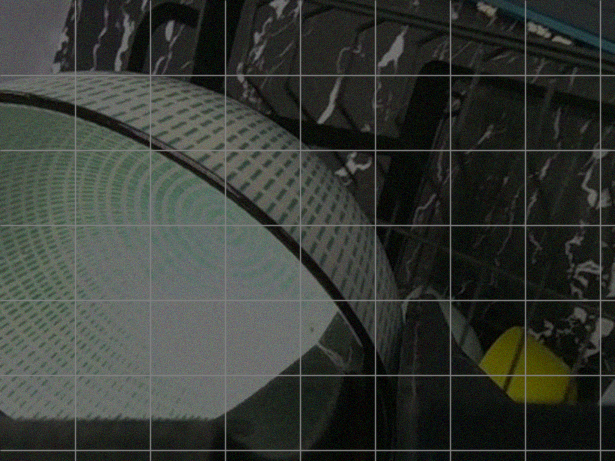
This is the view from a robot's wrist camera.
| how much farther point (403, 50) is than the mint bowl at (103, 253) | 30.9 cm |
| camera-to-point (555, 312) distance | 41.6 cm |
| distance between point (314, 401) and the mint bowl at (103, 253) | 10.6 cm |
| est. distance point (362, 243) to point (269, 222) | 2.2 cm |
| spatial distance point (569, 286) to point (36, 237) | 34.0 cm |
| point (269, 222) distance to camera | 9.8 cm |
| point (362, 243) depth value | 11.4 cm |
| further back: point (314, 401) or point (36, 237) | point (36, 237) |
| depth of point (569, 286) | 41.1 cm |
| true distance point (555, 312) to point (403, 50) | 22.2 cm |
